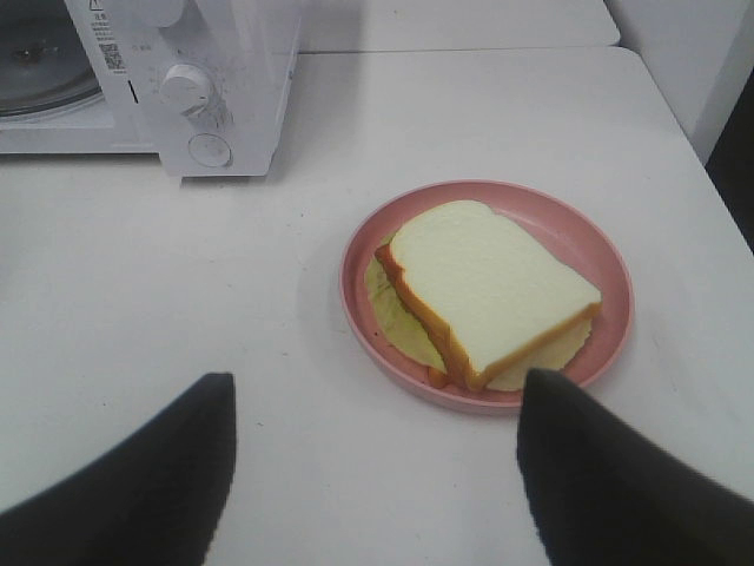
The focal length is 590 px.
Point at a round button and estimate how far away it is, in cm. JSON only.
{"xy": [210, 150], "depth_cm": 51.1}
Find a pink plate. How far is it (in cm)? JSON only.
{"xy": [561, 229], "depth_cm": 47.4}
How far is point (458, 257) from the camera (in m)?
0.414
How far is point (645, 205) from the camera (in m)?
0.520
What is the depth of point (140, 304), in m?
0.459
